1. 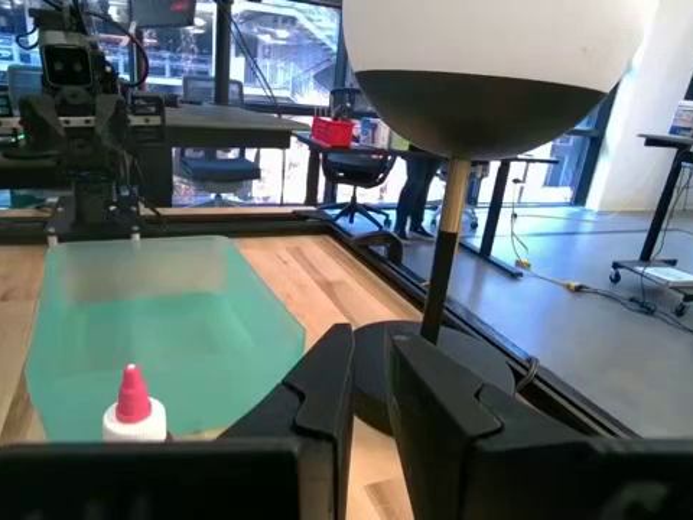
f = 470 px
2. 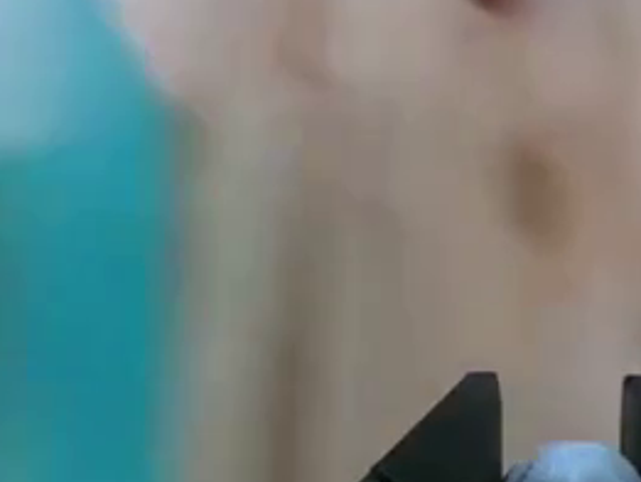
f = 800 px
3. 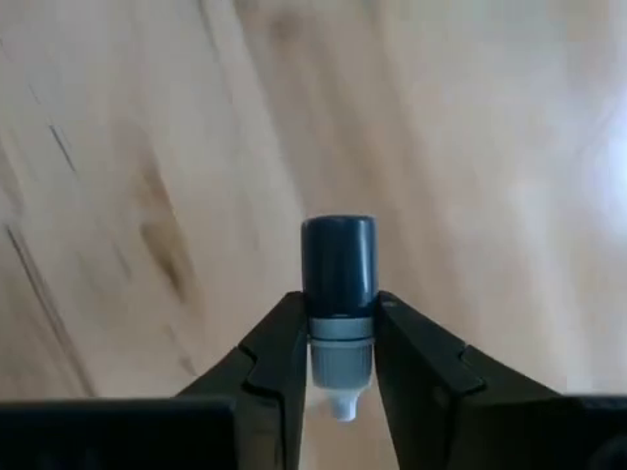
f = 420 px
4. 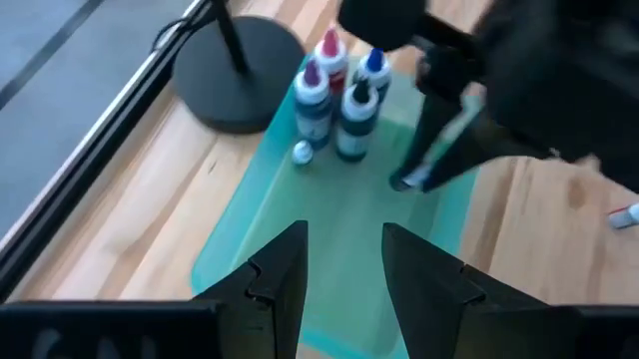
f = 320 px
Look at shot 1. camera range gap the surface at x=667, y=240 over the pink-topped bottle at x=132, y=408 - 386 centimeters
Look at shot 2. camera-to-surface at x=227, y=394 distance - 24 centimeters
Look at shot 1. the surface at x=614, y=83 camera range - 29 centimeters
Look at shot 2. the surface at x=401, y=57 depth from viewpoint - 28 centimeters
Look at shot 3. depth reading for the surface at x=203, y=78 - 14 centimeters
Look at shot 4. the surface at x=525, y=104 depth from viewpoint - 12 centimeters
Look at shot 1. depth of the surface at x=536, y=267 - 333 centimeters
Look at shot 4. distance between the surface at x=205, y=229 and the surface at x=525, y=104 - 29 centimeters
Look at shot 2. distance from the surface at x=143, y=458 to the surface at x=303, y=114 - 12 centimeters
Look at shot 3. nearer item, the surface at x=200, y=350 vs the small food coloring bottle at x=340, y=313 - the small food coloring bottle at x=340, y=313
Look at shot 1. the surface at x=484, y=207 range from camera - 410 centimeters
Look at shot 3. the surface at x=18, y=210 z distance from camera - 13 centimeters
